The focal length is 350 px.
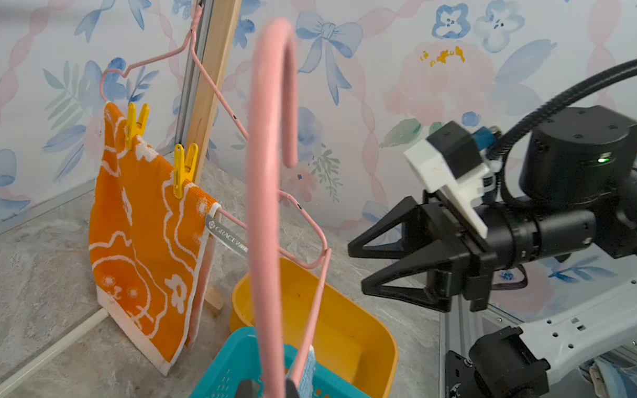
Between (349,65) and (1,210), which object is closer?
(1,210)

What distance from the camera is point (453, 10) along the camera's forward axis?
2.166 feet

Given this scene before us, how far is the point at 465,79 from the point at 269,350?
0.726 meters

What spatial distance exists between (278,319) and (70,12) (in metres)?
0.623

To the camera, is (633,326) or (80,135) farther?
(80,135)

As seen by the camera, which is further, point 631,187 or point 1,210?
point 1,210

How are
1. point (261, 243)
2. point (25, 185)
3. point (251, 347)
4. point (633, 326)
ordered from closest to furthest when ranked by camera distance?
point (261, 243), point (251, 347), point (633, 326), point (25, 185)

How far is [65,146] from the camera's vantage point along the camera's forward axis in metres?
0.567

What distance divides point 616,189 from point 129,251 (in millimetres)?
514

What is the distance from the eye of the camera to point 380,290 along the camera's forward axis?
0.333m

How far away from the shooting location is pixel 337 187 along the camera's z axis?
2.812ft

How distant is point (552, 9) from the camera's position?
2.062ft

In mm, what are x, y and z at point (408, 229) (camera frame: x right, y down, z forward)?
(83, 27, 355)

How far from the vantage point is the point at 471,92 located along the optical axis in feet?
2.313

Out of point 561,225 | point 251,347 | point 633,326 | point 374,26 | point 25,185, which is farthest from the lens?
point 374,26

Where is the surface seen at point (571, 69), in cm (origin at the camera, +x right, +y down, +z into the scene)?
(41.4, -20.4, 65.6)

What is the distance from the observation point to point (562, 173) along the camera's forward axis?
306mm

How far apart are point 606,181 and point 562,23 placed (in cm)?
44.6

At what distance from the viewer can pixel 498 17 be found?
2.127 ft

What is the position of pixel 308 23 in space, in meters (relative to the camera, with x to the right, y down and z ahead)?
(-0.026, -0.342, 0.734)

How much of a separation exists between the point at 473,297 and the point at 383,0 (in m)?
0.555

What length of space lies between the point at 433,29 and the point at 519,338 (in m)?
0.497

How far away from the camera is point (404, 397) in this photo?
0.569 metres
